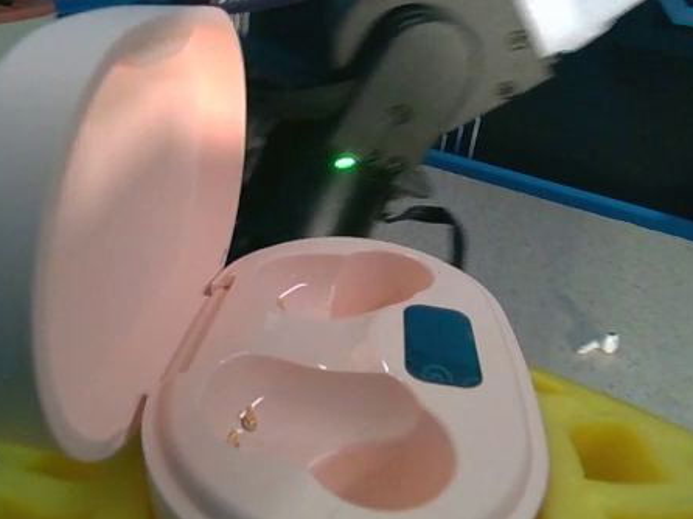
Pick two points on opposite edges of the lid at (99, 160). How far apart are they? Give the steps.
Actual size: about 3.9 cm
Endpoints: (28, 444), (139, 7)
Apparent size = sqrt((139 - 28)^2 + (444 - 7)^2) = 451 px
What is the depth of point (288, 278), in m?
0.086
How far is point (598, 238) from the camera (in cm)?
59.8
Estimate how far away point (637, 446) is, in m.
0.064
